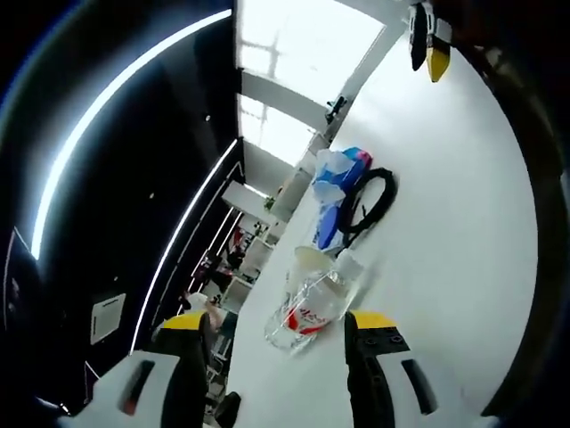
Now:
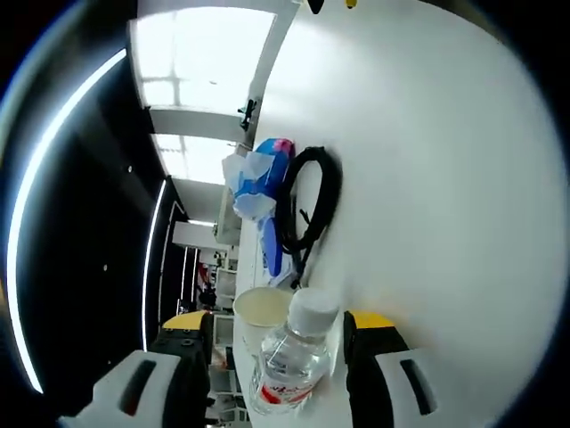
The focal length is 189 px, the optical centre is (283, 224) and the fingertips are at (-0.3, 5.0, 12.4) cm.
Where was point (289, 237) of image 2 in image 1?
[346, 222]
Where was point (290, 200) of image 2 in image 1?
[355, 199]
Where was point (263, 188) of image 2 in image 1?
[339, 182]
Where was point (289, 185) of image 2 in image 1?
[358, 189]
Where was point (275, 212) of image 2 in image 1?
[342, 203]
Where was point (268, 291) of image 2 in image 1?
[317, 252]
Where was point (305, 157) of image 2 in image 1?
[377, 173]
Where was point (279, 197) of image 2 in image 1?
[349, 193]
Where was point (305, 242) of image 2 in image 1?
[356, 228]
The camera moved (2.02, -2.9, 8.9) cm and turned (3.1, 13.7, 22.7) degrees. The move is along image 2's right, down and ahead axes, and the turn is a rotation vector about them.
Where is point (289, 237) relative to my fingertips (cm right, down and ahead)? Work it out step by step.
Match in image 1: (346, 222)
Lens distortion: small
With the camera's turn undone = (346, 222) rotated by (-3.1, -13.7, -22.7) degrees = (296, 217)
Parallax in y = 217 − 237 = -20 px
Pixels from centre = 217 − 224 = -7 px
Depth = (focal length × move down − pixels from centre × move ahead) ÷ parallax = (189 × (-2.9) − (-7) × 8.9) ÷ (-20) = (-548.1 − (-62.3)) ÷ (-20) = -485.8 ÷ (-20) = 24.3 cm
Right of the camera = (x − centre x) × depth ÷ focal length = (289 − 283) × 24.3 ÷ 189 = 0.8 cm
Down from the camera = (y − centre y) × depth ÷ focal length = (237 − 224) × 24.3 ÷ 189 = 1.7 cm
Offset = (right, down, depth) − fingertips = (0.8, 1.7, 24.3) − (-0.3, 5.0, 12.4) = (1.1, -3.3, 11.9) cm
Between the fingers? no
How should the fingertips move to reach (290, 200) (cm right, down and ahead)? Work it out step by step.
Match in image 1: (355, 199)
Lens distortion: small
With the camera's turn undone = (355, 199) rotated by (-3.1, -13.7, -22.7) degrees = (295, 194)
Parallax in y = 194 − 200 = -6 px, too small to triangulate
Depth by eye ≈ 29.8 cm
Right of the camera ≈ 1.2 cm
Down from the camera ≈ -3.9 cm
Offset = (right, down, depth) − fingertips = (1.2, -3.9, 29.8) − (-0.3, 5.0, 12.4) = (1.5, -8.9, 17.4) cm
Between the fingers? no
